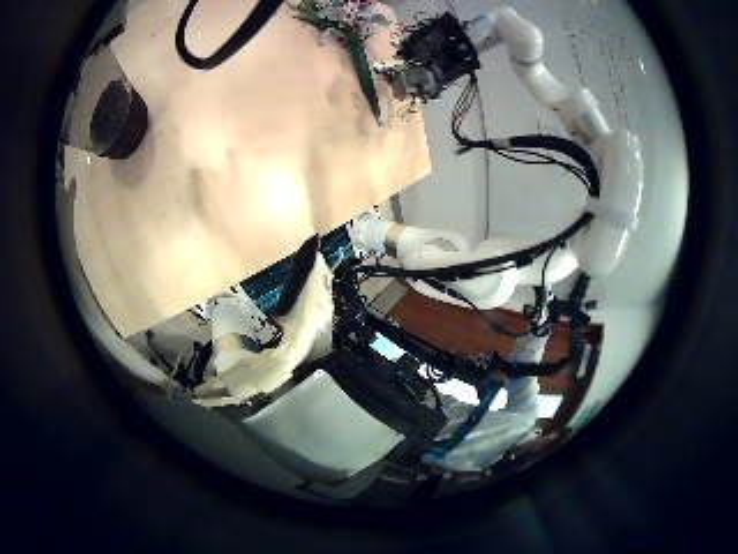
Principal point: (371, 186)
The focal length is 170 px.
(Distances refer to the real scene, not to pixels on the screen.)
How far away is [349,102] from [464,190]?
99.9cm

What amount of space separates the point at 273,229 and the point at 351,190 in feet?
0.718

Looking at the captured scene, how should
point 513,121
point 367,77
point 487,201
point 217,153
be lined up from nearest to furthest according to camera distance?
point 217,153, point 367,77, point 513,121, point 487,201

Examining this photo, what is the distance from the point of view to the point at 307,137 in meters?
0.373

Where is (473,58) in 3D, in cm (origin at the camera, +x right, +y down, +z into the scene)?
(22.2, -27.9, 28.6)

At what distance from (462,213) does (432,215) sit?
0.263 meters

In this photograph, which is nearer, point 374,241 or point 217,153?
point 217,153

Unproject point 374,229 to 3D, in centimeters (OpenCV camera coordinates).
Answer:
(0.9, 12.0, 48.7)

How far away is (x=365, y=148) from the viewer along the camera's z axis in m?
0.488

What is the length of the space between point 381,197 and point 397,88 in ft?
1.051

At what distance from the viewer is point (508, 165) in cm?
84.6

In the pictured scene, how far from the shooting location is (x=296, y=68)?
0.334 m

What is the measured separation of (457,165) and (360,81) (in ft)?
2.897

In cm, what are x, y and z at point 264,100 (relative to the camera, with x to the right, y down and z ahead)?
(-22.1, -17.9, 29.9)

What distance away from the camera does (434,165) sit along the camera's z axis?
120.6 centimetres

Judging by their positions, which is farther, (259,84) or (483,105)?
(483,105)

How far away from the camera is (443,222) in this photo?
1.332 m

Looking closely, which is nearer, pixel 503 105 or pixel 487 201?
pixel 503 105

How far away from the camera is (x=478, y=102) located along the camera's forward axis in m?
0.843

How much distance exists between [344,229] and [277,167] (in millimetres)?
262

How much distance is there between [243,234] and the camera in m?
0.288

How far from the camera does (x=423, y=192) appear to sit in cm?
136.8

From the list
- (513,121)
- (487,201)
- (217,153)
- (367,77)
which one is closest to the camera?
(217,153)
